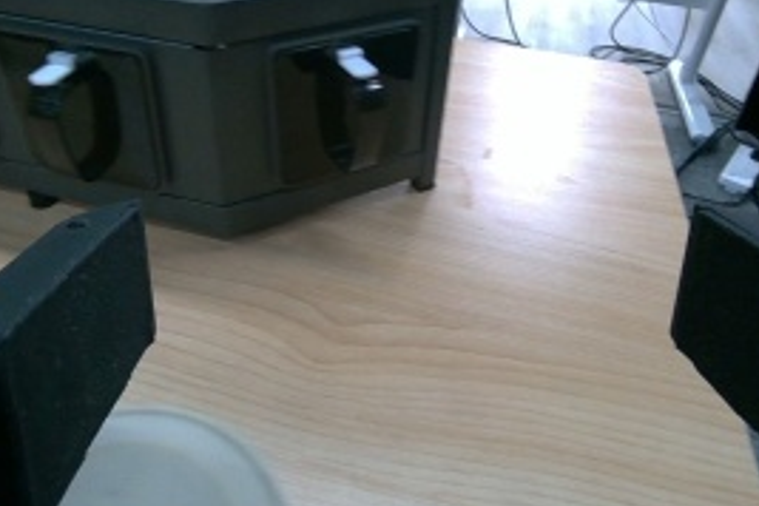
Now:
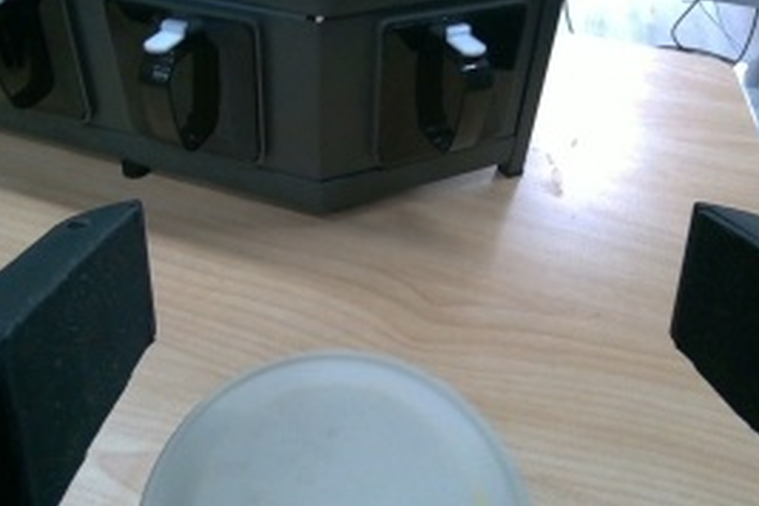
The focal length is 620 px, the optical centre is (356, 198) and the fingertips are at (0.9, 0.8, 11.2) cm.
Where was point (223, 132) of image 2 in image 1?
[123, 161]
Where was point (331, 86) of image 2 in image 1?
[225, 113]
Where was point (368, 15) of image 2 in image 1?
[257, 42]
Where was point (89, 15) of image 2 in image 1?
out of view
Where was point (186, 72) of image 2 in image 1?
[81, 102]
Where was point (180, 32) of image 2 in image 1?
[69, 64]
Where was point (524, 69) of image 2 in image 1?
[424, 87]
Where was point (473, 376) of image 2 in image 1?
[372, 395]
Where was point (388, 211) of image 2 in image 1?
[297, 232]
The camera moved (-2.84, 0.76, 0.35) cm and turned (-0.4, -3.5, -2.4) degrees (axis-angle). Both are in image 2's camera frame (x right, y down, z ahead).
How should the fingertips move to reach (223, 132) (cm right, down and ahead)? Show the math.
Match in image 1: (123, 161)
Lens distortion: small
With the camera's turn undone = (123, 161) rotated by (0.4, 3.5, 2.4) degrees = (167, 149)
Disparity in x = 167 - 223 = -56 px
Pixels from centre = 167 - 356 = -189 px
Depth = (focal length · move right - pixels from centre · move ahead) / disparity = (620 · (-2.84) - (-189) · 0.35) / (-56) = (-1760.8 - (-66.15)) / (-56) = -1694.65 / (-56) = 30.3 cm
Right of the camera = (x - centre x) · depth / focal length = (223 - 356) · 30.3 / 620 = -6.5 cm
Down from the camera = (y - centre y) · depth / focal length = (132 - 198) · 30.3 / 620 = -3.2 cm
From the fingertips = (right, down, depth) - fingertips = (-6.5, -3.2, 30.3) - (0.9, 0.8, 11.2) = (-7.4, -4.0, 19.1) cm
Between the fingers? no
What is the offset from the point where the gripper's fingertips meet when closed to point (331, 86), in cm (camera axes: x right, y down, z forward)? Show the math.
Match in image 1: (225, 113)
Lens distortion: small
With the camera's turn undone = (225, 113) rotated by (0.4, 3.5, 2.4) degrees = (268, 105)
Disparity in x = 268 - 331 = -63 px
Pixels from centre = 268 - 356 = -88 px
Depth = (focal length · move right - pixels from centre · move ahead) / disparity = (620 · (-2.84) - (-88) · 0.35) / (-63) = (-1760.8 - (-30.8)) / (-63) = -1730 / (-63) = 27.5 cm
Right of the camera = (x - centre x) · depth / focal length = (331 - 356) · 27.5 / 620 = -1.1 cm
Down from the camera = (y - centre y) · depth / focal length = (86 - 198) · 27.5 / 620 = -5.0 cm
From the fingertips = (right, down, depth) - fingertips = (-1.1, -5.0, 27.5) - (0.9, 0.8, 11.2) = (-2.0, -5.8, 16.3) cm
Between the fingers? no
